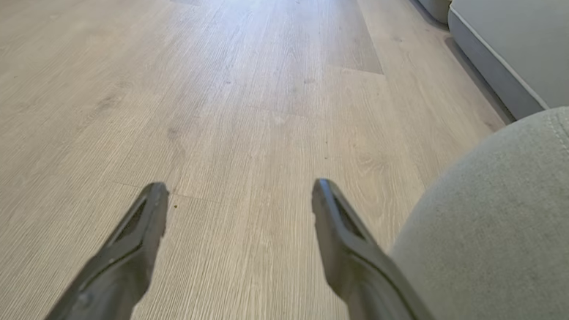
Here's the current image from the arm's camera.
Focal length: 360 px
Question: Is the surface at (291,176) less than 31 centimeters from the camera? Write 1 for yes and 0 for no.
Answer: 0

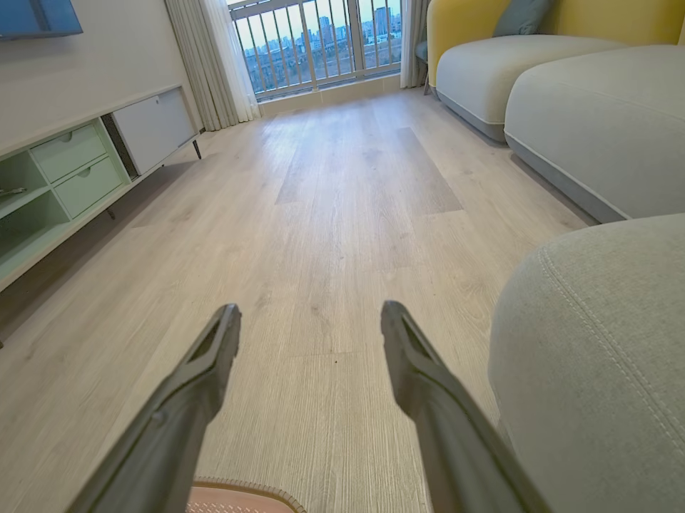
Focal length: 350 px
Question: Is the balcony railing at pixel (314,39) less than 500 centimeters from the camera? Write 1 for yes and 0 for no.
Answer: 1

